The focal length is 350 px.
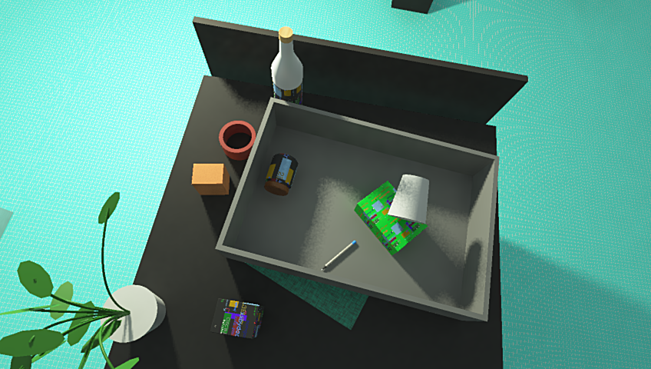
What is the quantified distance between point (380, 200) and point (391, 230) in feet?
0.263

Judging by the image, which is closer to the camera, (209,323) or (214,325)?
(214,325)

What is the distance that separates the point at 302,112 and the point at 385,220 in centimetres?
34.7

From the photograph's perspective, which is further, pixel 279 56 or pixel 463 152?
pixel 463 152

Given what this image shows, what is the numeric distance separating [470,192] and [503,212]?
3.695 ft

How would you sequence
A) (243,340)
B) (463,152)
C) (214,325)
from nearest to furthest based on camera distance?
(214,325), (243,340), (463,152)

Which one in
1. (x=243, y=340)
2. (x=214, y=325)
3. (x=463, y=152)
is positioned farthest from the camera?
(x=463, y=152)

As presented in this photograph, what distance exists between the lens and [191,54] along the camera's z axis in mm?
2126

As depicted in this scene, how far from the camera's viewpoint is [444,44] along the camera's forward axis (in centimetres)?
231.0

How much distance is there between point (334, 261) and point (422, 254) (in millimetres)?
230

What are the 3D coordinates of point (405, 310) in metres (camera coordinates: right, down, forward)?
(0.196, 0.306, 0.846)

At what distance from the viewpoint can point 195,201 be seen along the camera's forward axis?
2.955 feet

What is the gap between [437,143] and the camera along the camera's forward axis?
2.883ft

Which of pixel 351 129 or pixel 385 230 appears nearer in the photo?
pixel 385 230

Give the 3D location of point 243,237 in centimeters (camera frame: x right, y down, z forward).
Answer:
(-20.6, 13.2, 87.5)

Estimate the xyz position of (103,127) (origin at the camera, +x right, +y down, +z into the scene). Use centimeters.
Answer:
(-122.3, -31.1, 191.1)

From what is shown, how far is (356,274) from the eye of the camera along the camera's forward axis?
86.4 cm

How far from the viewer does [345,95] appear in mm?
1121

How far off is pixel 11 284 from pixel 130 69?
126.3cm

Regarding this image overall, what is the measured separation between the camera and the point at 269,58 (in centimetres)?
101.2

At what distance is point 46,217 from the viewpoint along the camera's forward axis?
5.646ft

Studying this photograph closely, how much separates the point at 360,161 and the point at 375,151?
54mm

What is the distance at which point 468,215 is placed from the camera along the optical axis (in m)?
0.942
